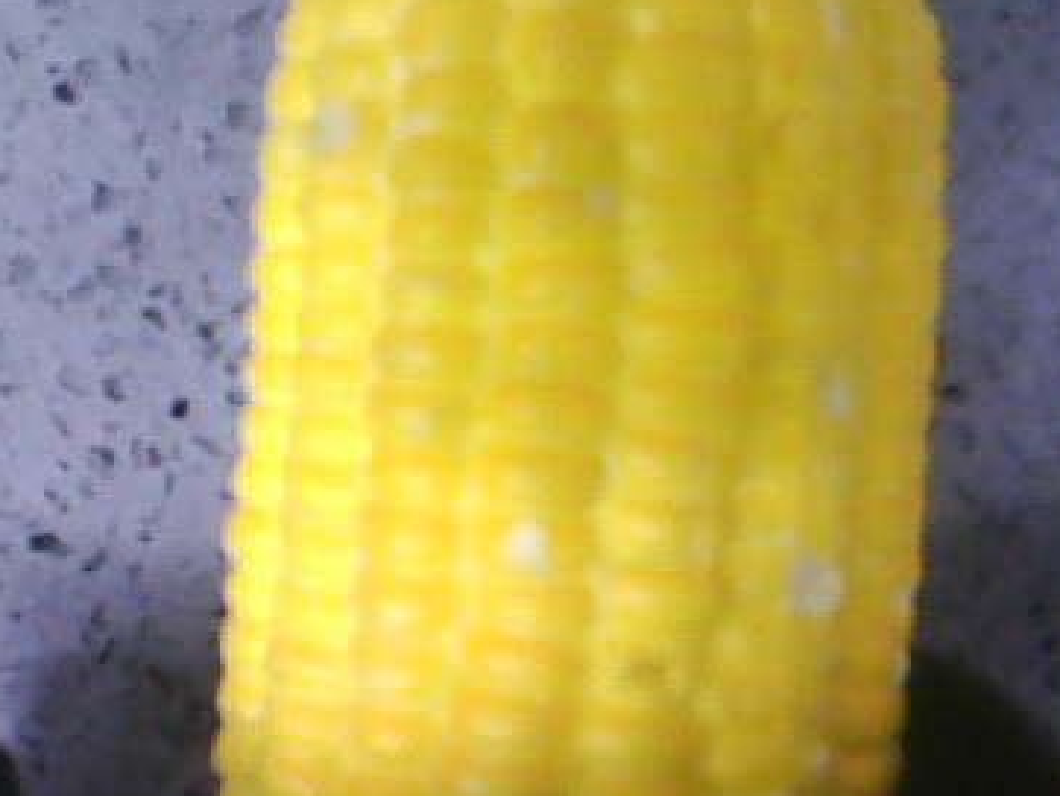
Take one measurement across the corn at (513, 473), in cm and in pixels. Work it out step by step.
True span: about 4.6 cm
Edges: (243, 454), (921, 502)
Apparent span = sqrt((921 - 243)^2 + (502 - 454)^2) = 680 px
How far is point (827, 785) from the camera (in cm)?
9.1
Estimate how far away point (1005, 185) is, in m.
0.14
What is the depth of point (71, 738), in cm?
13.2
